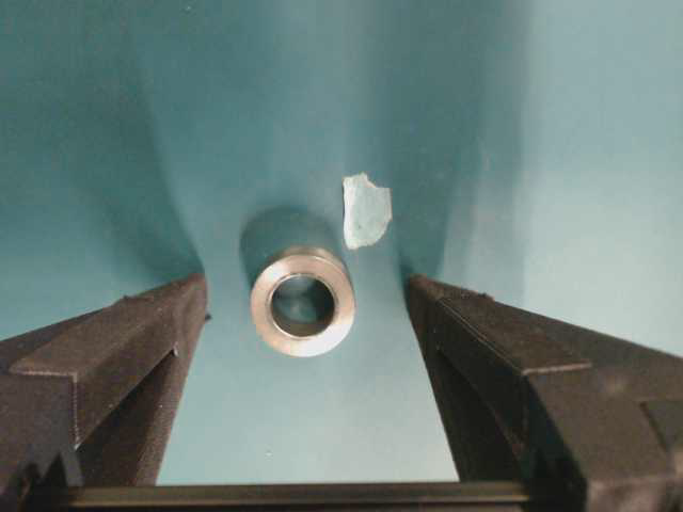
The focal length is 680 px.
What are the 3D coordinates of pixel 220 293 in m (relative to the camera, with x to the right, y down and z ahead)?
(-0.027, 0.011, 0.170)

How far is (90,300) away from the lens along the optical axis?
0.170 meters

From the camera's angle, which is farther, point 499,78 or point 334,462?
point 334,462

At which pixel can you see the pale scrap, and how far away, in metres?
[365, 209], 0.165 metres

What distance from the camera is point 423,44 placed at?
0.156 m

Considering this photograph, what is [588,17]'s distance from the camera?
0.509 feet

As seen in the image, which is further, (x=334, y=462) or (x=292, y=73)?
(x=334, y=462)

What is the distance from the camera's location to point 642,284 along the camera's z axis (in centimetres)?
17.0

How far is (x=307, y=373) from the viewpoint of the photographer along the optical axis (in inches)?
6.90

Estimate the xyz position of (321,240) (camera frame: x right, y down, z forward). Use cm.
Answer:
(-0.2, -0.3, 16.7)

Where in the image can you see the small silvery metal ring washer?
[304,300]

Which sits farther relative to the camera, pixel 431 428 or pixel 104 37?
pixel 431 428

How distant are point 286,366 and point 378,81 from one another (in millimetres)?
75

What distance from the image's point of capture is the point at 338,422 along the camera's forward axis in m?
0.179

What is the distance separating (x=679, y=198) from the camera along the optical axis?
6.51 inches

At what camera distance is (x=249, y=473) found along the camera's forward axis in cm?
18.2

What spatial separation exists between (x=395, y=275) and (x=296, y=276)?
2.5 centimetres

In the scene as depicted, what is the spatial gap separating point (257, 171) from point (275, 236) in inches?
0.65

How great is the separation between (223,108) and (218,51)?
0.042 ft
